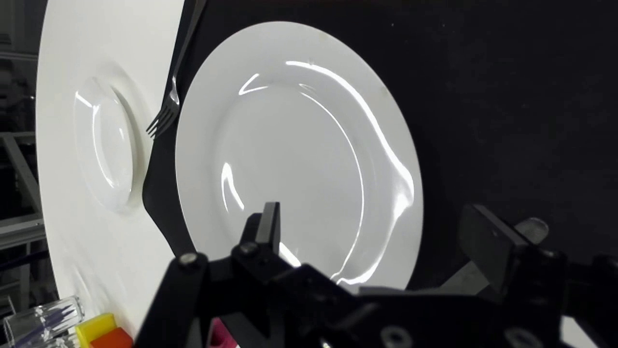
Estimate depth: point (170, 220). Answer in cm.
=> 40.6 cm
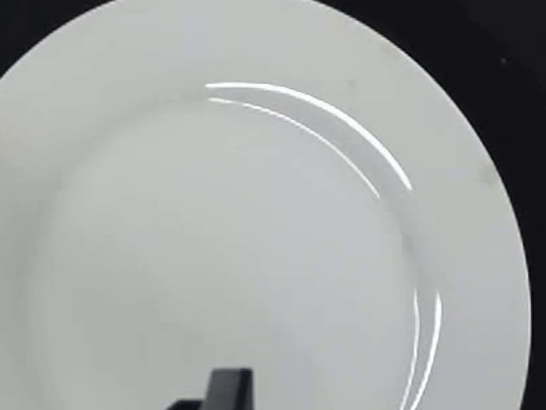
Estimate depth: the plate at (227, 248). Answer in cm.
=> 36.4 cm
